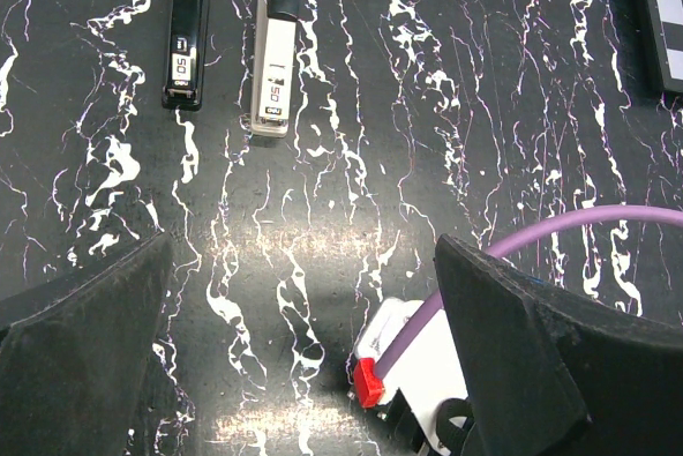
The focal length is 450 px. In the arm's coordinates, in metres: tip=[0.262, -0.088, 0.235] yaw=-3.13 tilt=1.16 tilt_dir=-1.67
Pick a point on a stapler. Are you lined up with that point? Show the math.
Stapler: pixel (275, 53)
Where the gripper would land if lowered vertically: (235, 287)
Offset right in the picture ≈ 0.017 m
Offset up in the picture ≈ 0.181 m
Picture right, in the arm's axes = (cos(yaw), sin(yaw)) = (cos(-3.13), sin(-3.13)) = (-1.000, -0.012)
Picture up, in the arm's axes = (-sin(yaw), cos(yaw)) = (0.012, -1.000)
Move = offset right × picture right + offset up × picture up = 0.017 × (-1.000, -0.012) + 0.181 × (0.012, -1.000) = (-0.015, -0.181) m
Target = tip + move = (0.262, -0.088) + (-0.015, -0.181) = (0.247, -0.269) m
Length of the move = √((-0.015)² + (-0.181)²) = 0.182 m
Lined up (within 0.02 m)? 0.182 ≥ 0.02, so no
